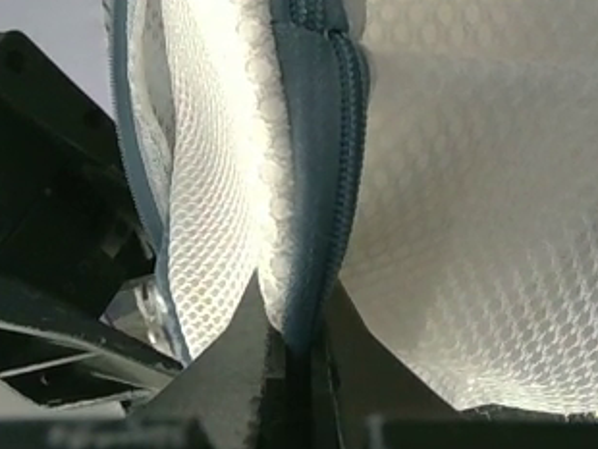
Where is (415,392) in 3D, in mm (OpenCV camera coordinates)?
(13, 18, 84)

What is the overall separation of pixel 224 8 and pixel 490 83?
0.041 m

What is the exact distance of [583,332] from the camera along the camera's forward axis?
0.459ft

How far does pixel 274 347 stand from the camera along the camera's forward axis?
3.93 inches

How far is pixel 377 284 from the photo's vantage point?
0.125 m

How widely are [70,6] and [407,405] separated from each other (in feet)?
2.475

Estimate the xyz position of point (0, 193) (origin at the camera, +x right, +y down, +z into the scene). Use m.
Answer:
(-0.096, -0.010, 0.245)

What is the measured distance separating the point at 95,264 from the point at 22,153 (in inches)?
1.75

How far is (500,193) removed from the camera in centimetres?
12.2

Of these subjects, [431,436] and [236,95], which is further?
[236,95]

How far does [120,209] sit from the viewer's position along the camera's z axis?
263 mm

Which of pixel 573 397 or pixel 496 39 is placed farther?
pixel 573 397

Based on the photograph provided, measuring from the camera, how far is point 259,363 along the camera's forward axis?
0.308ft

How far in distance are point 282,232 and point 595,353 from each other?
77 millimetres

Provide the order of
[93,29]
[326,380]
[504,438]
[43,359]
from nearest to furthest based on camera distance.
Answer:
[504,438], [326,380], [43,359], [93,29]

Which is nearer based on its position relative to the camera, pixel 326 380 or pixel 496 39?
pixel 326 380

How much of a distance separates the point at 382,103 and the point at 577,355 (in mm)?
68

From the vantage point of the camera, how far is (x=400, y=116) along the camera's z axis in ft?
0.359

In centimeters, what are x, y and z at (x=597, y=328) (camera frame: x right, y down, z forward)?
(5.5, 1.9, 14.0)

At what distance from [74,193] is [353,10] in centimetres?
18.1

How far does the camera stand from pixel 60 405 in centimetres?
25.2

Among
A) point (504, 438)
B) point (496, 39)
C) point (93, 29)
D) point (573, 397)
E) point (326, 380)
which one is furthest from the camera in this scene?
point (93, 29)

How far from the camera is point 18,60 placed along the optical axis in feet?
0.832
